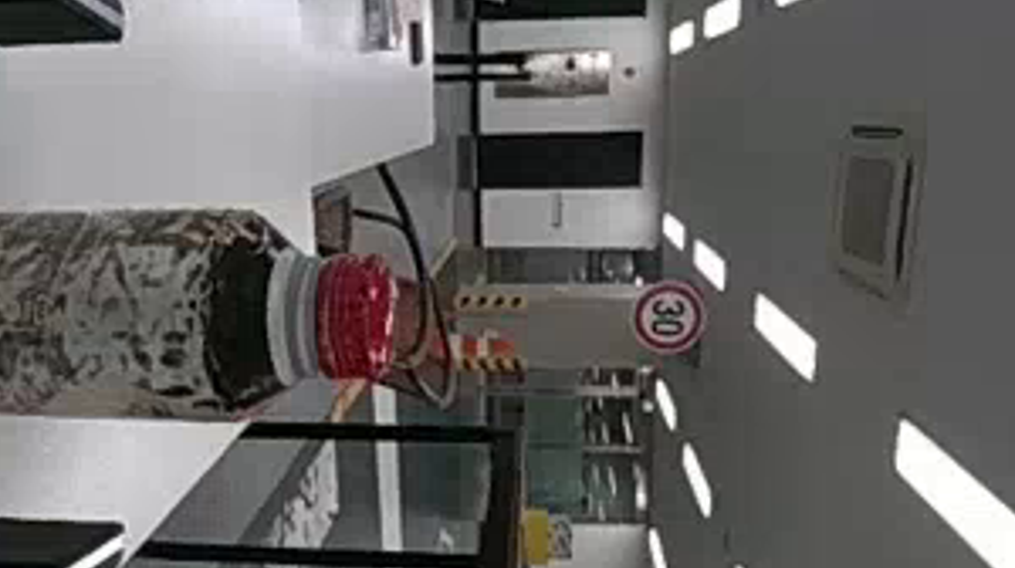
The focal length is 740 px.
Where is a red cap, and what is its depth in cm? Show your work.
Pixel: (356, 316)
Opposite edges: (352, 376), (359, 254)
Size in pixels = sqrt((359 - 352)^2 + (376 - 254)^2) = 122 px
Actual size ≈ 3.7 cm
Depth = focal length * actual size / size in pixels = 740 * 3.7 / 122 = 22.4 cm
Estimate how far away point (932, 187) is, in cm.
304.6
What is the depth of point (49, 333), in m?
0.203
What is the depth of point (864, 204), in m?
3.590
